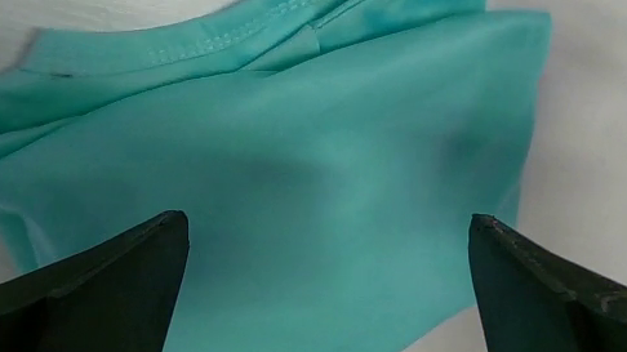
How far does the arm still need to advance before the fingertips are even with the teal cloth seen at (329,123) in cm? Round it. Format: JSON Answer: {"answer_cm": 7}
